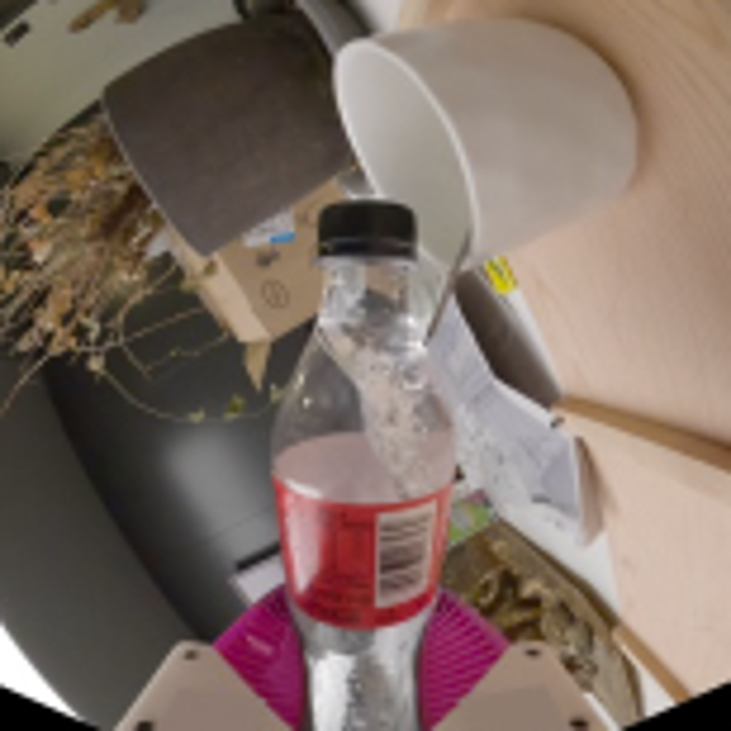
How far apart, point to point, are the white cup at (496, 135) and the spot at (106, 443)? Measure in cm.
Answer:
Roughly 282.7 cm.
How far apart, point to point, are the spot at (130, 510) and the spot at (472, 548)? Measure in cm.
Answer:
Roughly 240.6 cm.
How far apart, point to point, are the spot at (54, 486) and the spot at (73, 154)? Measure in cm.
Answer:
Roughly 245.6 cm.
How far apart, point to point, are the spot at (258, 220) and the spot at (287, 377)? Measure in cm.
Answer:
Roughly 202.5 cm.
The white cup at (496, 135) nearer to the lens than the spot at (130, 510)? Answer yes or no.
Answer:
Yes.
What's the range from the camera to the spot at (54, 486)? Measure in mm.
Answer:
Roughly 1894 mm.
